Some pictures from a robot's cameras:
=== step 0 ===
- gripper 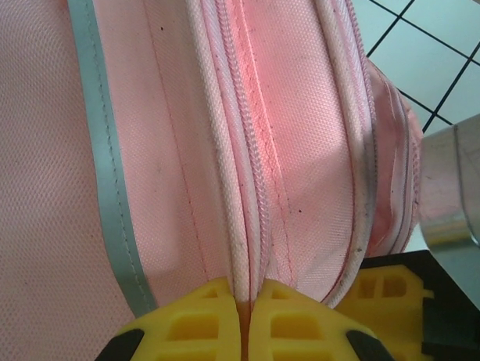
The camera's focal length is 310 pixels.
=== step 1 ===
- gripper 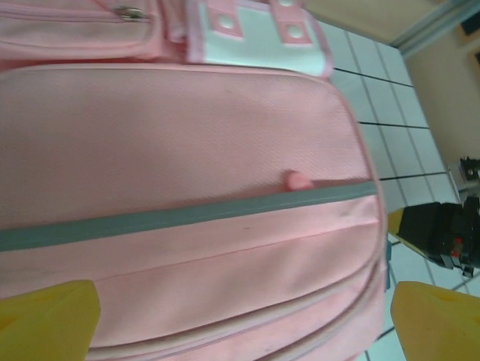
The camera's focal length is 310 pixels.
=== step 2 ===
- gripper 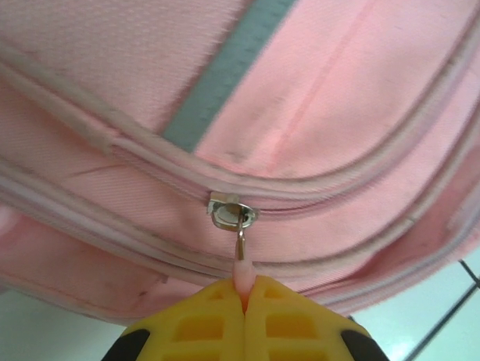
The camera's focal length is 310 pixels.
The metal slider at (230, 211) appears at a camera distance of 10cm.
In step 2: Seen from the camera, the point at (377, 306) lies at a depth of 19cm.
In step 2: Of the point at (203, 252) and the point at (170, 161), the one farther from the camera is the point at (203, 252).
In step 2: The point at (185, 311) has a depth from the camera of 7cm.
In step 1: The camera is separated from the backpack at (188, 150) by 17cm.
